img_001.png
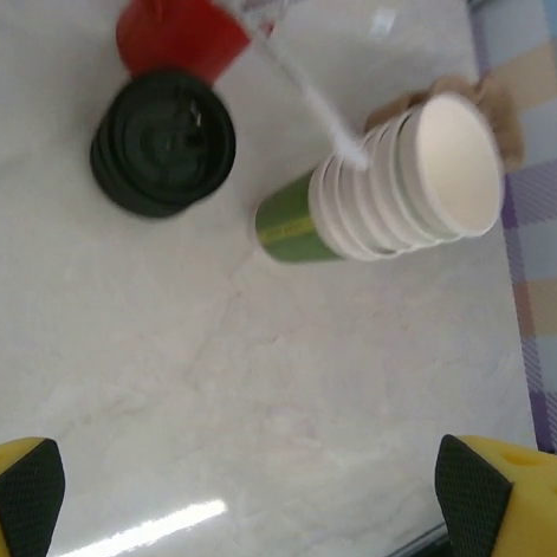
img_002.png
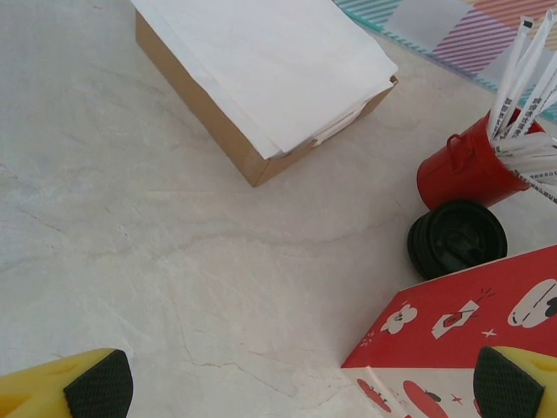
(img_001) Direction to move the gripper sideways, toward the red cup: left.
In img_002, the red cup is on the right.
